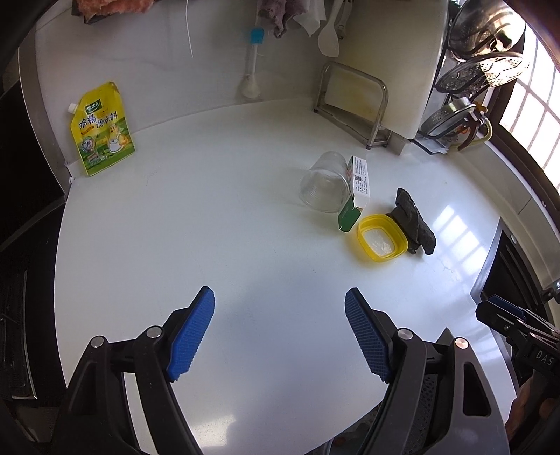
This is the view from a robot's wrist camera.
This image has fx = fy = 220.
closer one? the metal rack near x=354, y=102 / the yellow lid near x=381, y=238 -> The yellow lid.
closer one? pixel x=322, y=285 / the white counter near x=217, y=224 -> Pixel x=322, y=285.
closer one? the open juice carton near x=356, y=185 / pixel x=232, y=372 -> Pixel x=232, y=372.
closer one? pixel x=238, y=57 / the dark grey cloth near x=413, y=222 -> The dark grey cloth near x=413, y=222.
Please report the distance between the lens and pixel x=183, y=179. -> 32.1 centimeters.
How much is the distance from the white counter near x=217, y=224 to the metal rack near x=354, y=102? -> 42.8 centimeters.
